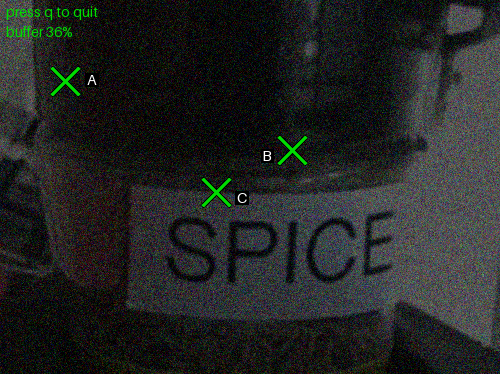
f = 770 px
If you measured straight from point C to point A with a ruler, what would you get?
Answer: about 1.9 cm
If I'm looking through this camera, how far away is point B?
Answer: about 7.1 cm
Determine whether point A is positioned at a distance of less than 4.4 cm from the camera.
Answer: no
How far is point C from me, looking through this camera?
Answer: about 7.2 cm
